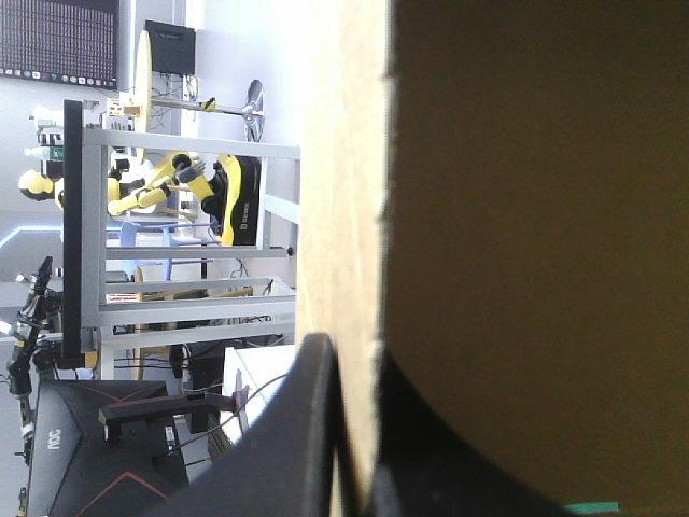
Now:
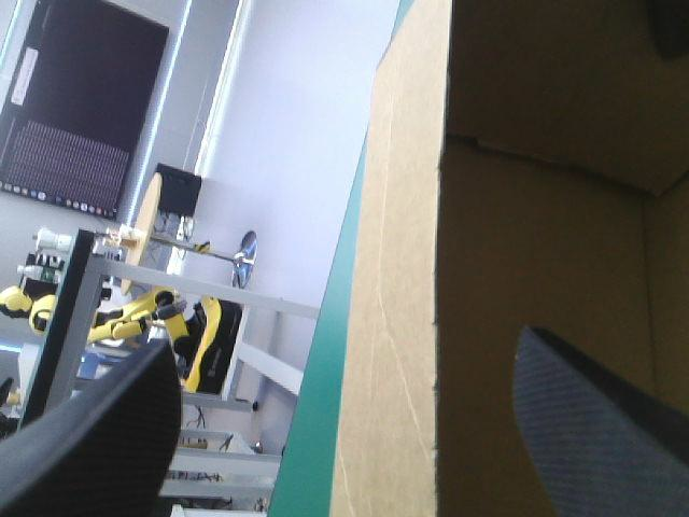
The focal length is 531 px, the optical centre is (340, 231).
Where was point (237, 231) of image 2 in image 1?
[241, 82]
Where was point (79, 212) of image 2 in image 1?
[78, 87]
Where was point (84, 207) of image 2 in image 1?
[82, 80]
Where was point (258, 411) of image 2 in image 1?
[294, 255]
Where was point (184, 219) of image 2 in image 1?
[186, 78]
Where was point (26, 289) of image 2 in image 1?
[47, 171]
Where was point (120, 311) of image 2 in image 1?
[141, 180]
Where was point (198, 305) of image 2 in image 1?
[217, 164]
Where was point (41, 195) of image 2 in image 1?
[35, 74]
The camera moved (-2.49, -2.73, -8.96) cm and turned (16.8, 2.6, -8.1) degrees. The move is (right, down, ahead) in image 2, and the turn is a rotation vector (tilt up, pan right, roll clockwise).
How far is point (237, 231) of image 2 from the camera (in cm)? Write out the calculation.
Match in image 1: (241, 82)
Lens distortion: small
With the camera's turn undone = (241, 82) rotated by (-16.8, -2.6, 8.1) degrees = (231, 227)
Parallax in x = 231 - 237 = -6 px, too small to triangulate
Depth ~ 412.9 cm
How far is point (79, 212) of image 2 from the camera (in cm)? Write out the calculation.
Match in image 1: (78, 87)
Lens distortion: small
With the camera's turn undone = (78, 87) rotated by (-16.8, -2.6, 8.1) degrees = (72, 208)
Parallax in x = 72 - 79 = -7 px, too small to triangulate
Depth ~ 565.9 cm
